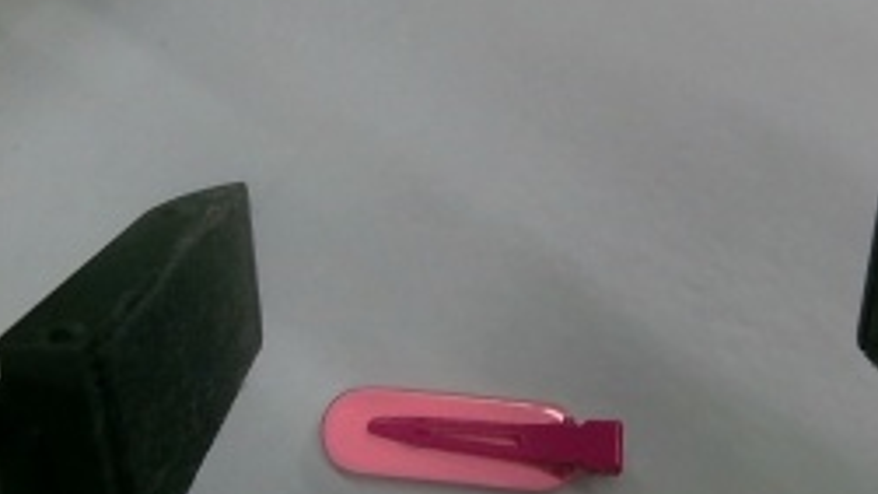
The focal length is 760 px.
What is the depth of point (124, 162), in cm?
16.2
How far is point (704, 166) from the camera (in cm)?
16.5
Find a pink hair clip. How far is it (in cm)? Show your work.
Pixel: (442, 436)
Edges: (323, 426), (622, 455)
Size in pixels = sqrt((622 - 323)^2 + (455 - 426)^2) = 300 px
Physical size: about 5.4 cm
Distance from the camera = focal length * physical size / size in pixels = 760 * 5.4 / 300 = 13.7 cm
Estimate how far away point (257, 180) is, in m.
0.161
